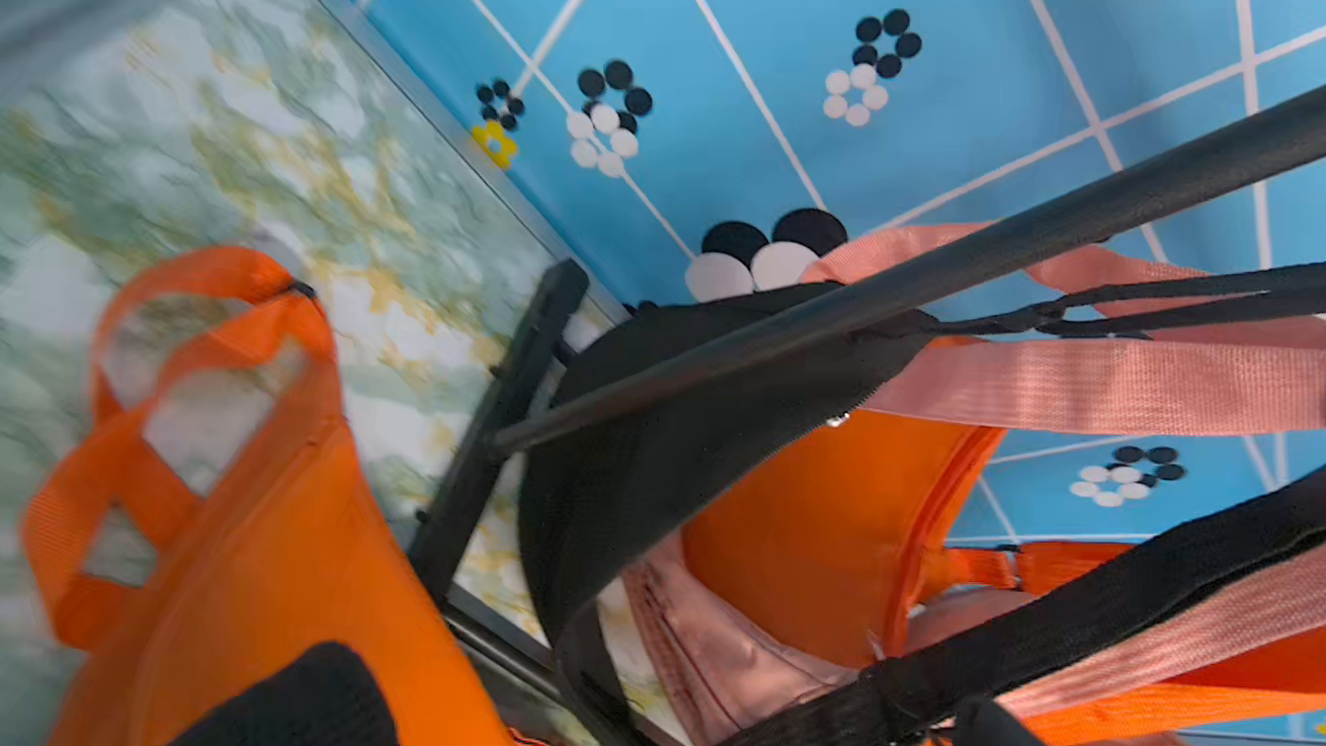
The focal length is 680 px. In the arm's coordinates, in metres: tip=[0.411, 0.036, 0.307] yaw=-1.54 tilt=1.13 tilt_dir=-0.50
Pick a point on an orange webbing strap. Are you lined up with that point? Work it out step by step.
Orange webbing strap: at (109, 471)
Spot straight below the gripper: (127, 705)
Gap right in the image ≈ -0.018 m
Gap up in the image ≈ 0.085 m
Image right, in the arm's axes = (cos(yaw), sin(yaw)) = (cos(-1.54), sin(-1.54)) = (0.031, -1.000)
Image up, in the arm's axes = (-sin(yaw), cos(yaw)) = (1.000, 0.031)
Move = gap right × image right + gap up × image up = -0.018 × (0.031, -1.000) + 0.085 × (1.000, 0.031) = (0.084, 0.021) m
Goal = tip + move = (0.411, 0.036) + (0.084, 0.021) = (0.495, 0.057) m
Distance to move = √(0.084² + 0.021²) = 0.087 m
Lined up (within 0.02 m)? 0.087 ≥ 0.02, so no
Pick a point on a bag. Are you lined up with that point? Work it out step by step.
Bag: at (285, 572)
Spot straight below the gripper: (127, 705)
Gap right in the image ≈ 0.052 m
Gap up in the image ≈ 0.049 m
Image right, in the arm's axes = (cos(yaw), sin(yaw)) = (cos(-1.54), sin(-1.54)) = (0.031, -1.000)
Image up, in the arm's axes = (-sin(yaw), cos(yaw)) = (1.000, 0.031)
Move = gap right × image right + gap up × image up = 0.052 × (0.031, -1.000) + 0.049 × (1.000, 0.031) = (0.051, -0.050) m
Goal = tip + move = (0.411, 0.036) + (0.051, -0.050) = (0.462, -0.014) m
Distance to move = √(0.051² + (-0.050)²) = 0.071 m
Lined up (within 0.02 m)? 0.071 ≥ 0.02, so no
